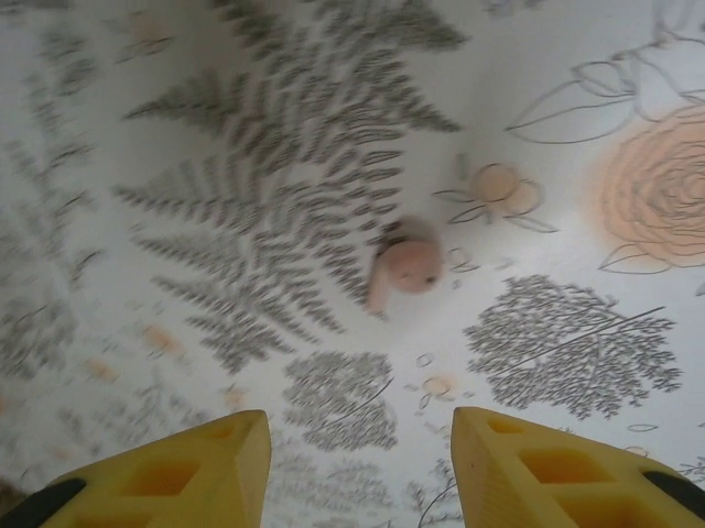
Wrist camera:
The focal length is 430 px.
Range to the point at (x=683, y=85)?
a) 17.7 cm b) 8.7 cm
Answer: b)
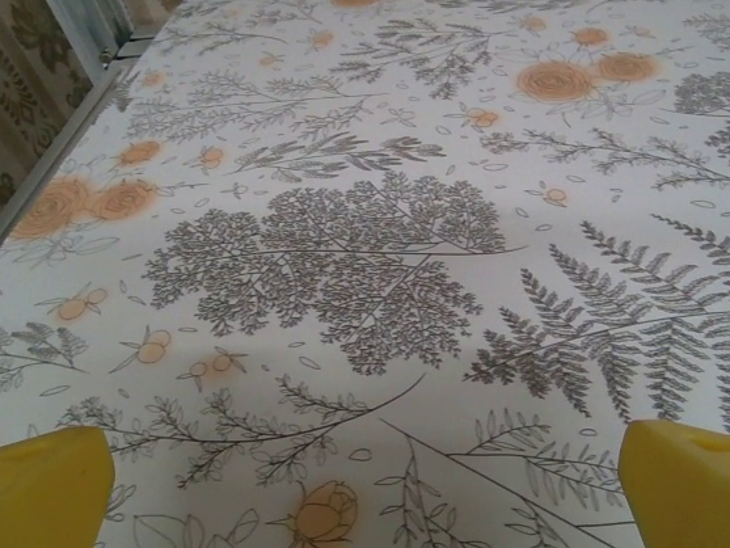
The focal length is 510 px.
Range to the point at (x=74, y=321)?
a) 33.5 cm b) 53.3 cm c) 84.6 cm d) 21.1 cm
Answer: d)
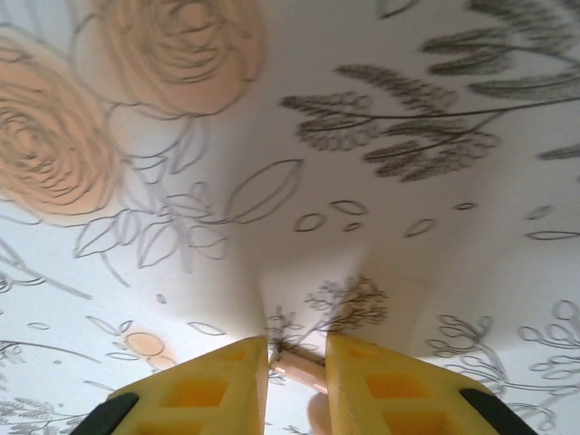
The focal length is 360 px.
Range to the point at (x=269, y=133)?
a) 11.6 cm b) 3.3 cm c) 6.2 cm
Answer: c)
